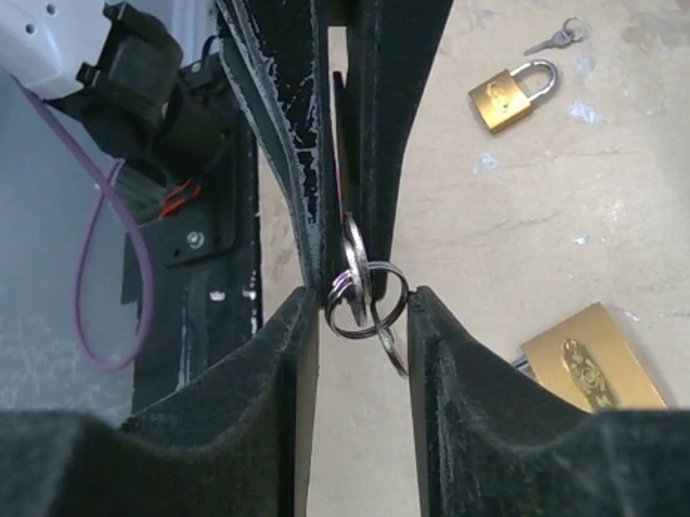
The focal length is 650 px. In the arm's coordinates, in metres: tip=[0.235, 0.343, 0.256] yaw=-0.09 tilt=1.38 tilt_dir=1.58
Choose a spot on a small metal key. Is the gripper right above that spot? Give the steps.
Small metal key: pixel (570, 34)
Where the gripper would land: (363, 297)
Offset right in the image ≈ 0.037 m
Offset up in the image ≈ 0.260 m
Image right, in the arm's axes = (cos(yaw), sin(yaw)) = (cos(-0.09), sin(-0.09)) = (0.996, -0.090)
Image up, in the arm's axes = (-sin(yaw), cos(yaw)) = (0.090, 0.996)
Move = offset right × image right + offset up × image up = 0.037 × (0.996, -0.090) + 0.260 × (0.090, 0.996) = (0.060, 0.256) m
Goal = tip + move = (0.235, 0.343) + (0.060, 0.256) = (0.295, 0.599) m
Length of the move = √(0.060² + 0.256²) = 0.263 m
Lined up (within 0.02 m)? 0.263 ≥ 0.02, so no
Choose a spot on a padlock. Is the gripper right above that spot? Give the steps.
Padlock: pixel (500, 101)
Where the gripper would land: (363, 297)
Offset right in the image ≈ -0.014 m (measured parallel to the ground, though from here the point appears right of the landing spot)
Offset up in the image ≈ 0.217 m
Image right, in the arm's axes = (cos(yaw), sin(yaw)) = (cos(-0.09), sin(-0.09)) = (0.996, -0.090)
Image up, in the arm's axes = (-sin(yaw), cos(yaw)) = (0.090, 0.996)
Move = offset right × image right + offset up × image up = -0.014 × (0.996, -0.090) + 0.217 × (0.090, 0.996) = (0.006, 0.217) m
Goal = tip + move = (0.235, 0.343) + (0.006, 0.217) = (0.241, 0.560) m
Length of the move = √(0.006² + 0.217²) = 0.217 m
Lined up (within 0.02 m)? 0.217 ≥ 0.02, so no
